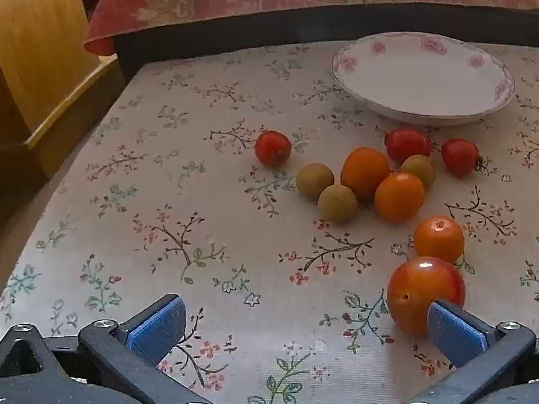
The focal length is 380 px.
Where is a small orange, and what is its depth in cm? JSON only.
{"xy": [401, 194], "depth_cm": 24.2}
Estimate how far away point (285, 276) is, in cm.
23.3
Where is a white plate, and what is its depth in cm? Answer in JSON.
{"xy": [420, 78], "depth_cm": 37.5}
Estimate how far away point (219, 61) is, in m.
0.45
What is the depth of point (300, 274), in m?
0.23
